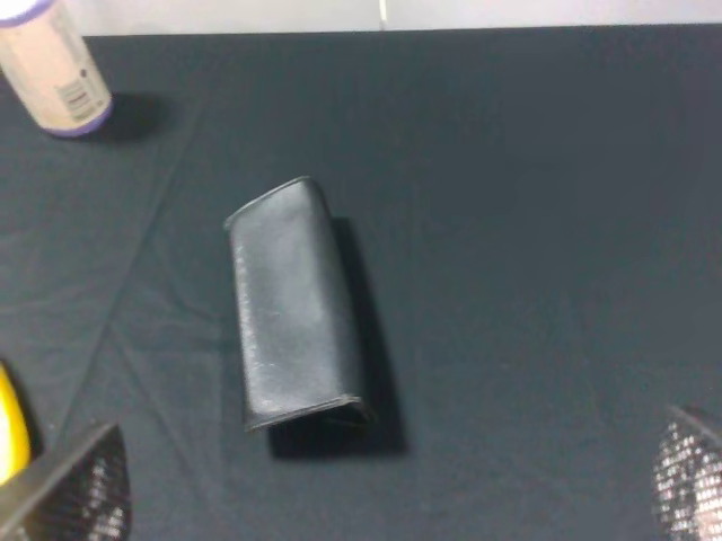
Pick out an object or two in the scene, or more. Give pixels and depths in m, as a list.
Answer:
- pouch (296, 306): 0.400 m

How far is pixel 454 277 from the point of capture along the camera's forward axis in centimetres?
44.6

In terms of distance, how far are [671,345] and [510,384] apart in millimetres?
97

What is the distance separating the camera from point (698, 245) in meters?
0.447

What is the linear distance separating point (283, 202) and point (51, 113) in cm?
24.1

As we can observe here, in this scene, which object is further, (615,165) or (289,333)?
(615,165)

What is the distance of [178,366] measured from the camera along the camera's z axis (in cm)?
41.9

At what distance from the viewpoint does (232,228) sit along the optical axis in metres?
0.458

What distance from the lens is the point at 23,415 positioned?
1.337ft

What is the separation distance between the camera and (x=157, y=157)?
55.2 cm

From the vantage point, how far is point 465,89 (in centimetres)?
57.4

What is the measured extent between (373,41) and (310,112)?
0.371 feet

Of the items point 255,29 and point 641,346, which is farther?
point 255,29

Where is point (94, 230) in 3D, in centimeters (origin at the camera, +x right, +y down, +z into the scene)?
(-19.6, -3.1, 50.4)

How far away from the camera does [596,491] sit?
0.349m

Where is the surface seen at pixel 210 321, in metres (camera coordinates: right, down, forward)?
(-0.097, 0.031, 0.439)

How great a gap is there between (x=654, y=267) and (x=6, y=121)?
534 millimetres

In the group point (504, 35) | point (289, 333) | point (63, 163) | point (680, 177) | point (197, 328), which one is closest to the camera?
point (289, 333)
